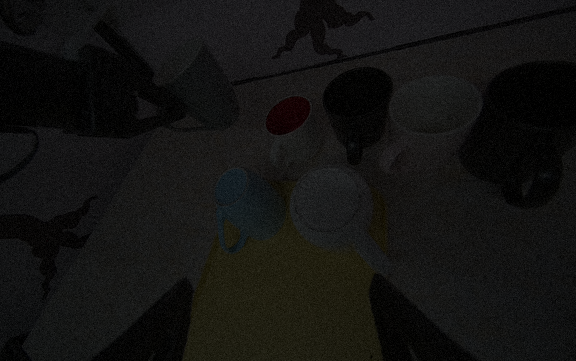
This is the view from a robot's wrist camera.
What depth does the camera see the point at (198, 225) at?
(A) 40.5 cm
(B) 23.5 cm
(A) 40.5 cm
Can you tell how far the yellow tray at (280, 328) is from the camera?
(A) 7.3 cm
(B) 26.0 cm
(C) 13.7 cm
(B) 26.0 cm
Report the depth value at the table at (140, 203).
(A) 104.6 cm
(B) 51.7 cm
(B) 51.7 cm
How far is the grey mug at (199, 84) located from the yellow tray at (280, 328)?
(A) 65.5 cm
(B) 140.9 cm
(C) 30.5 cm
(C) 30.5 cm
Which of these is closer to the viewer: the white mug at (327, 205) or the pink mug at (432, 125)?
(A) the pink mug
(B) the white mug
(B) the white mug
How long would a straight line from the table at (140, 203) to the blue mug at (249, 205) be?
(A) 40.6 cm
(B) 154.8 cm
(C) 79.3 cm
(A) 40.6 cm
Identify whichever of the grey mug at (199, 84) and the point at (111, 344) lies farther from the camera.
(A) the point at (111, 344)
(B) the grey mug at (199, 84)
(B) the grey mug at (199, 84)
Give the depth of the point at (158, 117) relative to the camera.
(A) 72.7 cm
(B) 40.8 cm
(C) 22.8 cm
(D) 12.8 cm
(C) 22.8 cm
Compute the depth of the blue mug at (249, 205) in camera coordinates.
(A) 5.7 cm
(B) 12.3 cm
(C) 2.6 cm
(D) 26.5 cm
(D) 26.5 cm
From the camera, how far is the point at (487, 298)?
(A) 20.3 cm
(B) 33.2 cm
(A) 20.3 cm
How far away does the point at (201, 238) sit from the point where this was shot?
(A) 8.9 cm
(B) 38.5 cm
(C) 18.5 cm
(B) 38.5 cm
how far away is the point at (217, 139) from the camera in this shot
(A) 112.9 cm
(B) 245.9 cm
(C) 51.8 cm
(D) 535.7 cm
(C) 51.8 cm
